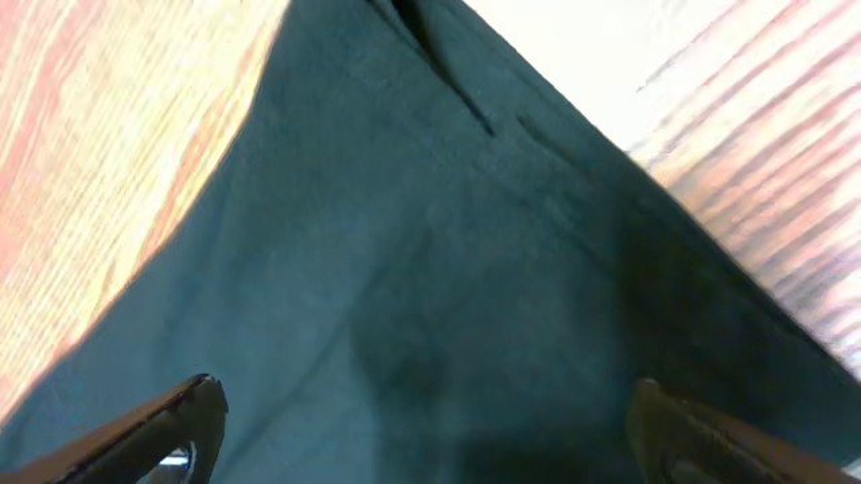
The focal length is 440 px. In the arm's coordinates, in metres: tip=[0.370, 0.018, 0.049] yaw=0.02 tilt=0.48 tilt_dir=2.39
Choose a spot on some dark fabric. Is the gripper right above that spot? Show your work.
Dark fabric: pixel (428, 276)
Where the gripper would land: (487, 326)
Error right in the picture ≈ -0.022 m
Error up in the picture ≈ 0.015 m
Picture right, in the arm's axes = (cos(yaw), sin(yaw)) = (cos(0.02), sin(0.02)) = (1.000, 0.020)
Picture up, in the arm's axes = (-sin(yaw), cos(yaw)) = (-0.020, 1.000)
Move = error right · picture right + error up · picture up = -0.022 · (1.000, 0.020) + 0.015 · (-0.020, 1.000) = (-0.022, 0.015) m
Target = tip + move = (0.370, 0.018) + (-0.022, 0.015) = (0.348, 0.033) m
Length of the move = √((-0.022)² + 0.015²) = 0.027 m
Lined up (within 0.02 m)? 0.027 ≥ 0.02, so no
